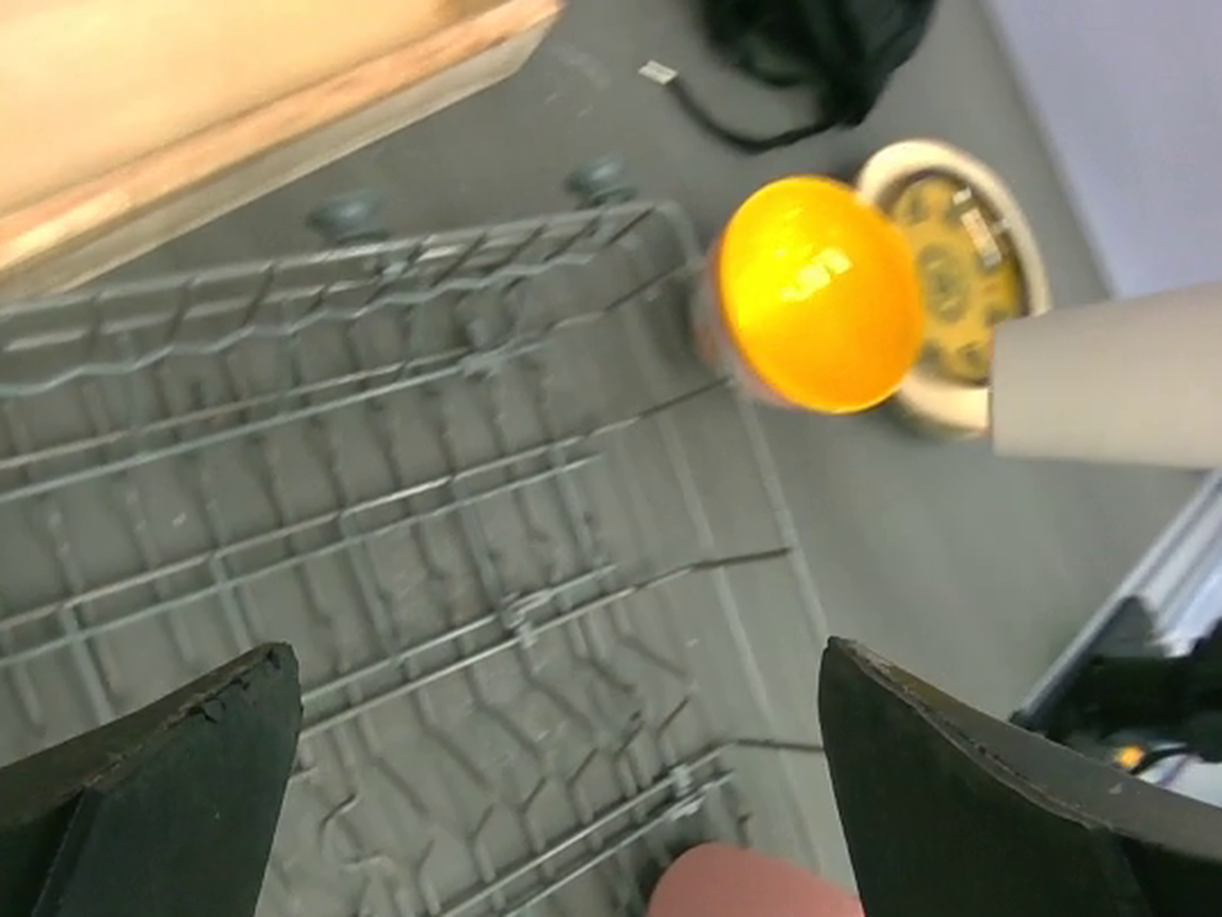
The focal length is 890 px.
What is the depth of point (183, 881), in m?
0.105
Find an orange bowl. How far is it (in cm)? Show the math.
Location: (819, 297)
Opposite edges: (781, 180), (857, 409)
Size in the image = sqrt((857 - 781)^2 + (409 - 180)^2) = 241 px
Physical size ≈ 12.7 cm
Distance from the camera = focal length * physical size / size in the image = 890 * 12.7 / 241 = 46.9 cm
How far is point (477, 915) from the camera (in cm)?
40.8
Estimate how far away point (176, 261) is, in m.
0.376
